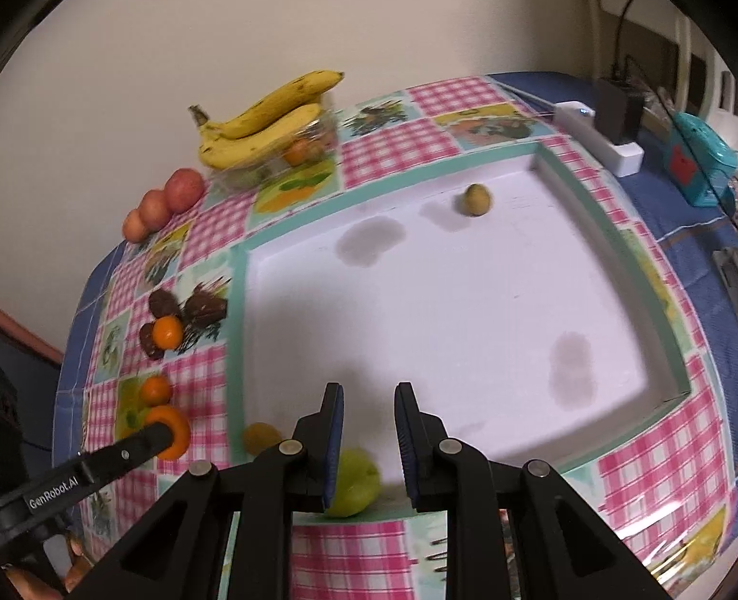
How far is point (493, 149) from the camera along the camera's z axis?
212 millimetres

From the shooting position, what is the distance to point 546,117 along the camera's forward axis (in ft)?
0.879

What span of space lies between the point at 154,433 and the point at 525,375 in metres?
0.230

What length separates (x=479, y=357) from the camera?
0.169m

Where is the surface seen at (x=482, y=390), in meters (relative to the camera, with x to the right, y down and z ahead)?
(0.068, 0.053, 0.160)

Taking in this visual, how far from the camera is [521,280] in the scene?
0.600 ft

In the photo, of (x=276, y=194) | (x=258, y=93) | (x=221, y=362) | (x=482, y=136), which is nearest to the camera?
(x=221, y=362)

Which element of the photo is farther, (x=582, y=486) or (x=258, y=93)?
(x=258, y=93)

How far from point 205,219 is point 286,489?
416 millimetres

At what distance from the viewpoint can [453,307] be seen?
0.190 meters

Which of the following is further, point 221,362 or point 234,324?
point 221,362

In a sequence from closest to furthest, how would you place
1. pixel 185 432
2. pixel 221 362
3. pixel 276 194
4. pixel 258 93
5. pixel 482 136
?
1. pixel 185 432
2. pixel 221 362
3. pixel 482 136
4. pixel 276 194
5. pixel 258 93

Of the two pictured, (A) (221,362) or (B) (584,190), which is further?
(A) (221,362)

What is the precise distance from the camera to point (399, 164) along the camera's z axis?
0.276 meters

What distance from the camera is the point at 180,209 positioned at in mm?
417

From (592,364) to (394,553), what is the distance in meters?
0.168

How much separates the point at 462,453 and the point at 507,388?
4.09 inches

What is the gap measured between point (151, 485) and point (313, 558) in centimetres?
20.0

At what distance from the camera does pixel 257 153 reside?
11.98 inches

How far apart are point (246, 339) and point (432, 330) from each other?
0.145 metres

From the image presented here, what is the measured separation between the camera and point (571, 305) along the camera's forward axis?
0.534 feet

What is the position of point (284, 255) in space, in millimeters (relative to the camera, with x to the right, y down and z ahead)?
(-79, -43, 266)

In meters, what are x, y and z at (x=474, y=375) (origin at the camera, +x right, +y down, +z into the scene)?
(0.064, 0.045, 0.165)
